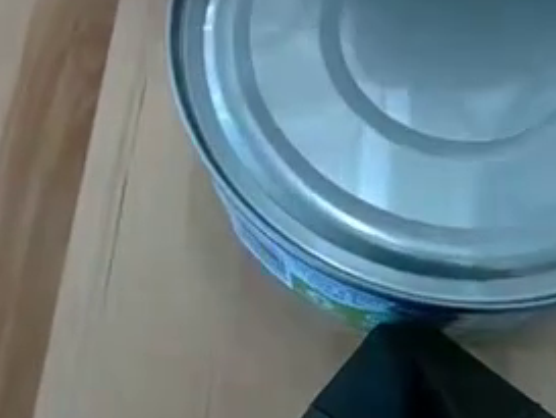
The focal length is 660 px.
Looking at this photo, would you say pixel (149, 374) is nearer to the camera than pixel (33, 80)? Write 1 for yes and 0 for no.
1
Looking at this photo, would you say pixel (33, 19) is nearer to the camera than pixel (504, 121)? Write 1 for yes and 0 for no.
0
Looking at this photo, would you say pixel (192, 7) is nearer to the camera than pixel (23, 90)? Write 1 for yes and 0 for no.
1
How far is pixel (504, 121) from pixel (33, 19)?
10 centimetres.
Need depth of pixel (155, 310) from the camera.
12 centimetres.
